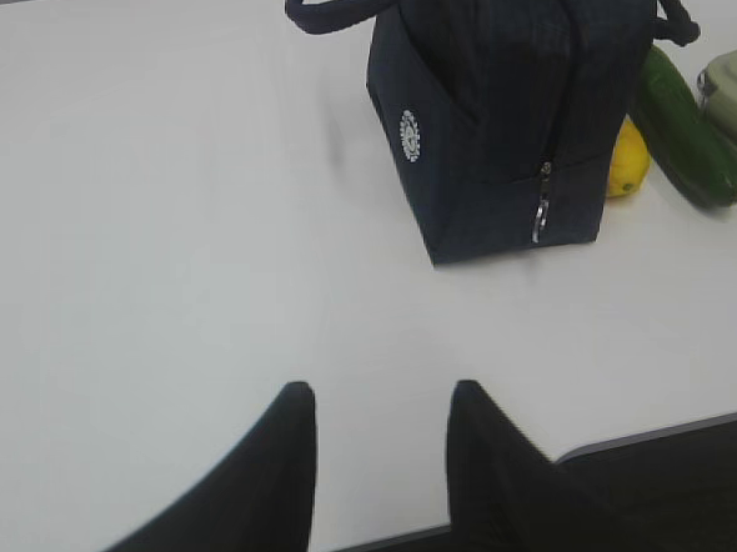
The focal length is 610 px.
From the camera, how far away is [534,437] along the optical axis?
14.52 inches

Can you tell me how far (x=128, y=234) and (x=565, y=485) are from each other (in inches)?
17.40

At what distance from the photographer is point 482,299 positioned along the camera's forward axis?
0.43 meters

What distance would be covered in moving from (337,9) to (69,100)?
0.33 meters

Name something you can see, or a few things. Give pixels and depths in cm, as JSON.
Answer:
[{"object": "bag", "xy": [495, 134], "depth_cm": 34.6}]

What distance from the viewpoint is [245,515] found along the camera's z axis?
0.247ft

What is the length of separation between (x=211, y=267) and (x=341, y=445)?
6.46 inches

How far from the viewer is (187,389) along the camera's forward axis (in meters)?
0.39

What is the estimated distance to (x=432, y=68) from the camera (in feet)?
1.24

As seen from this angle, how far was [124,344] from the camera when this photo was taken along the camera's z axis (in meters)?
0.41

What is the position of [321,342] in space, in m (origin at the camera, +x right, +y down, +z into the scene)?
(-0.031, 0.044, 0.409)

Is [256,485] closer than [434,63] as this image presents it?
Yes

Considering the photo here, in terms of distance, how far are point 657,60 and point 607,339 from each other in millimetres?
255

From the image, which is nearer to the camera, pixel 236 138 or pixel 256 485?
pixel 256 485

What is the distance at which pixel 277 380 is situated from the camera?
1.293 ft

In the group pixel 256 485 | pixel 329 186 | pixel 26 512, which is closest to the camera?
pixel 256 485

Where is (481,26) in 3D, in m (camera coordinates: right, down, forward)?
(0.058, -0.128, 0.315)

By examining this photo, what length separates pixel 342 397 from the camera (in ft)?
1.27
